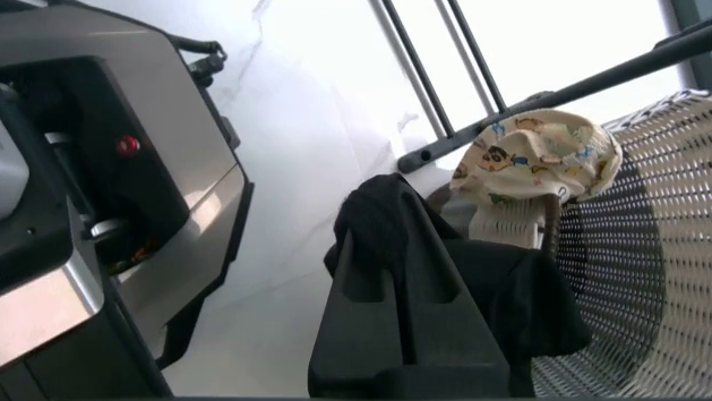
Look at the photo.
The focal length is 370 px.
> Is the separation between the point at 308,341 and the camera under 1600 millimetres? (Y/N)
Y
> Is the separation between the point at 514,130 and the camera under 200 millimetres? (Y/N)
N
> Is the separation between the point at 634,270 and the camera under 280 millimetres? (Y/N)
N
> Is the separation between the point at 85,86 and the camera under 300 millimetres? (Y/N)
N
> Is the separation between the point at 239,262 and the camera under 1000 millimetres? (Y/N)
Y
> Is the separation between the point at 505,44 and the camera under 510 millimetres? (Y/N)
N
